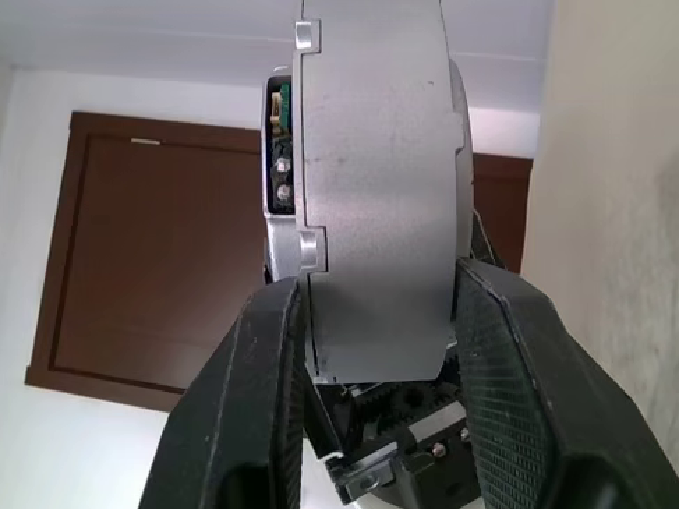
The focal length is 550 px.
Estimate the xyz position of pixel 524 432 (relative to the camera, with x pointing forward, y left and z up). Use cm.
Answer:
(6.7, -2.2, -2.1)

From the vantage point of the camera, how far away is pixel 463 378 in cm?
9.4

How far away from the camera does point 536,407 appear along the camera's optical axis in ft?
0.210

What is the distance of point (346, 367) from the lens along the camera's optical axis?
10.8 cm

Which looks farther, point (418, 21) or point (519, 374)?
point (418, 21)

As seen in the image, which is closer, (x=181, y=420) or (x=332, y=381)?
(x=181, y=420)

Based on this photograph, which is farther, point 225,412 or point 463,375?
point 463,375

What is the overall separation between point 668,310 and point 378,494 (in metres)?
0.178

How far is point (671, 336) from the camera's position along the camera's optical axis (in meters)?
0.264

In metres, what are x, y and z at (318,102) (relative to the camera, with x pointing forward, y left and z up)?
(0.097, 0.004, 0.027)

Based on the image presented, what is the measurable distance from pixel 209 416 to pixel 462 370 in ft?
0.155

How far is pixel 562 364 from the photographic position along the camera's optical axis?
0.068 metres

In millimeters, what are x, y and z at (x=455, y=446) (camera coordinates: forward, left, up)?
(165, -34, -57)

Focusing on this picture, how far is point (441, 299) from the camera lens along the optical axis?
0.098 meters

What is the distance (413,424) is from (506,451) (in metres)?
0.096

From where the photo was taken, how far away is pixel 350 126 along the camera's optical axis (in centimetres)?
9.6

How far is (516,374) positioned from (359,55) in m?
0.063

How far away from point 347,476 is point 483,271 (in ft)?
0.324

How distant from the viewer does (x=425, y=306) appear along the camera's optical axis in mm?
99

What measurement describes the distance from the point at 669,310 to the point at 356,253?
0.235 metres

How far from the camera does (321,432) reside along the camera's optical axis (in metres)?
0.173
